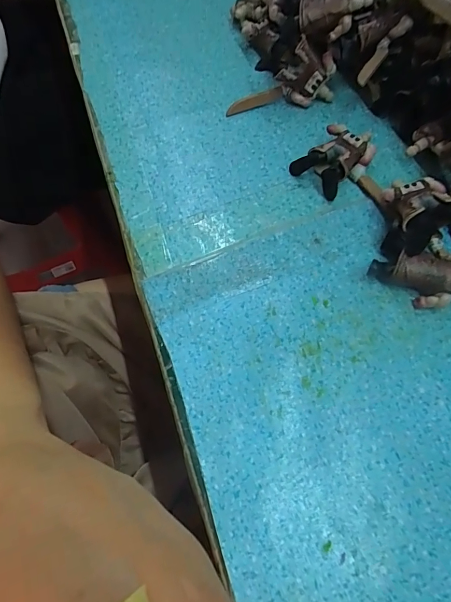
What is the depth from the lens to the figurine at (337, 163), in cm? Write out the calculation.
Edge pixels: (289, 171), (375, 148)
Actual size across the line of sight ≈ 6.0 cm
Size in the image = sqrt((375 - 289)^2 + (171 - 148)^2) = 89 px
Focal length ≈ 380 px
Depth = focal length * actual size / size in the image = 380 * 6.0 / 89 = 25.6 cm
